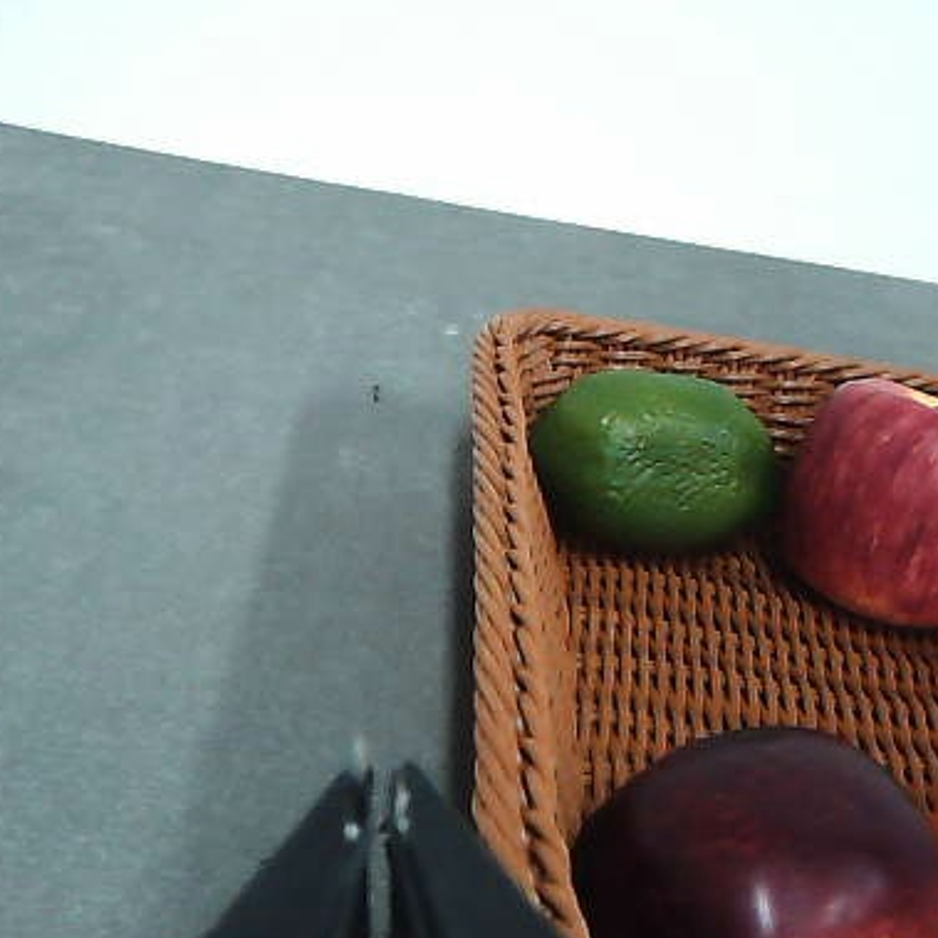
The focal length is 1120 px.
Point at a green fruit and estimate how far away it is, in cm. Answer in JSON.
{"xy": [652, 459], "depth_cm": 34.1}
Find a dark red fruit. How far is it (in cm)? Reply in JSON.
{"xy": [773, 892], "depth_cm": 19.0}
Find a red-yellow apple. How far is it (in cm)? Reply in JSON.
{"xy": [912, 501], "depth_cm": 32.2}
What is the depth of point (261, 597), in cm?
34.2
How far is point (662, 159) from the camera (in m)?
0.703
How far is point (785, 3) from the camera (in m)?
0.651
